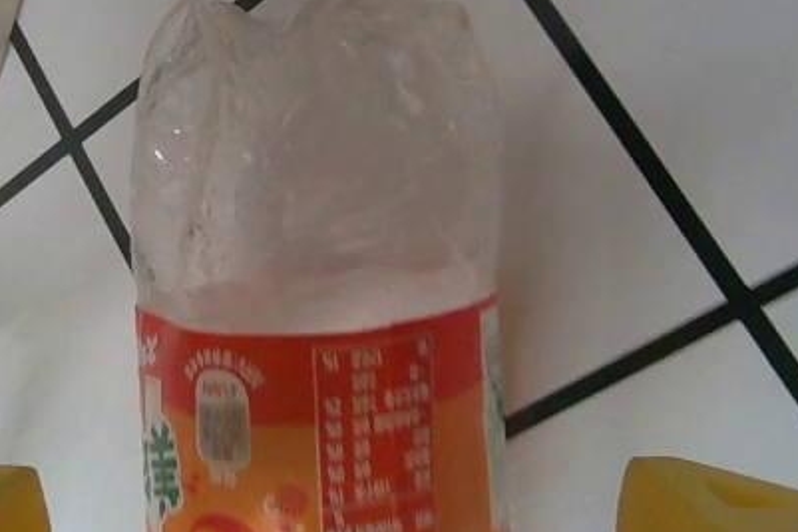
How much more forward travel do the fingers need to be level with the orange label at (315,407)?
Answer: approx. 11 millimeters
